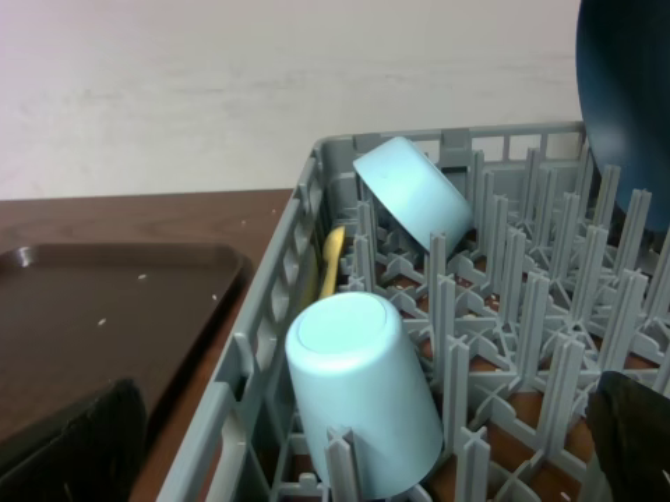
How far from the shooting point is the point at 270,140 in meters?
0.608

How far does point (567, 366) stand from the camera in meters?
0.211

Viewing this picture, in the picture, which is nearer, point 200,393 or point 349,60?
point 200,393

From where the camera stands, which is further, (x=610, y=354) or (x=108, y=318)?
(x=108, y=318)

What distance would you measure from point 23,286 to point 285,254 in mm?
330

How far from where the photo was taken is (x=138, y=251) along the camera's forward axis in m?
0.508

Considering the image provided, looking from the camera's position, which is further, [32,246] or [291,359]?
[32,246]

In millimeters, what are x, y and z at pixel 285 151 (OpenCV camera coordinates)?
(-66, -134, 613)

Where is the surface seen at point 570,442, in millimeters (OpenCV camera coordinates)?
(135, 110, 252)

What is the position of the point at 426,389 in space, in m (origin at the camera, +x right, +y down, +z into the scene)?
(0.048, 0.072, 0.233)

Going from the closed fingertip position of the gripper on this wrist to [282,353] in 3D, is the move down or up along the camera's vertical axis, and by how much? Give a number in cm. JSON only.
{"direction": "down", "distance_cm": 2.7}

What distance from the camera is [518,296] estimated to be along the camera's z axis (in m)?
0.321

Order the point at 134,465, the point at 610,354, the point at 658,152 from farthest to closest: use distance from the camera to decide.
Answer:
1. the point at 658,152
2. the point at 610,354
3. the point at 134,465

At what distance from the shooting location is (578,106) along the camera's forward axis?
53.1 centimetres

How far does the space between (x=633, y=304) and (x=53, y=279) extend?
0.520 metres

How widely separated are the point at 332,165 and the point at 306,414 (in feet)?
1.081

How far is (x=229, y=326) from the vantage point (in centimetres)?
39.0

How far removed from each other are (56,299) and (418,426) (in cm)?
39.0

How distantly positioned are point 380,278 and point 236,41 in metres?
0.356

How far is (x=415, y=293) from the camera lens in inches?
14.72

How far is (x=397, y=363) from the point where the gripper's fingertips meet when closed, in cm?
11.2

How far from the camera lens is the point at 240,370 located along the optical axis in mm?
226

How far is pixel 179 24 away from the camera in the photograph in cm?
55.3

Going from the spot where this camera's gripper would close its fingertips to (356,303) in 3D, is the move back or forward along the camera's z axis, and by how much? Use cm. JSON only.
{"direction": "forward", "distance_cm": 13.1}

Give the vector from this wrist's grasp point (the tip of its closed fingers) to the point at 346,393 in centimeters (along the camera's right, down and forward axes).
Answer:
(0.1, 2.8, 10.2)

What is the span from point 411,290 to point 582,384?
5.56 inches

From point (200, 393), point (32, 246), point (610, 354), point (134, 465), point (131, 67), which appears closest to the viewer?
point (134, 465)
